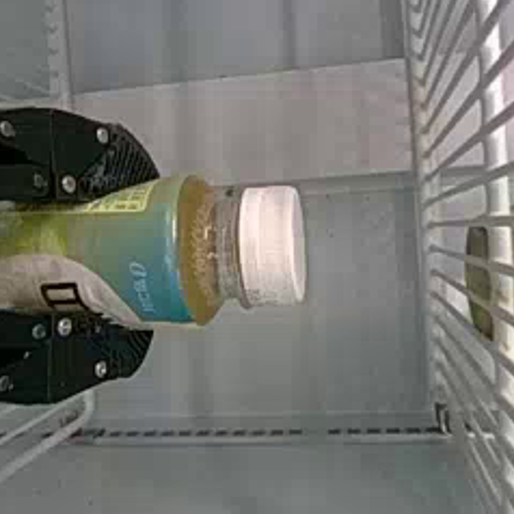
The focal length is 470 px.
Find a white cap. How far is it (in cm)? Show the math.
Location: (273, 238)
Edges: (268, 186), (276, 303)
Apparent size = √((276 - 268)² + (303 - 186)²) = 117 px
Actual size ≈ 3.7 cm
Depth = focal length · actual size / apparent size = 470 · 3.7 / 117 = 14.9 cm
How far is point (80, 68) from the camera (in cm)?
38.9
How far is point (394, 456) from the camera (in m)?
0.308
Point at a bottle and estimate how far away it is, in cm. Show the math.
Location: (178, 247)
Edges: (105, 197), (114, 320)
Apparent size = √((114 - 105)² + (320 - 197)²) = 123 px
Actual size ≈ 3.9 cm
Depth = focal length · actual size / apparent size = 470 · 3.9 / 123 = 14.9 cm
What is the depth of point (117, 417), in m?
0.391
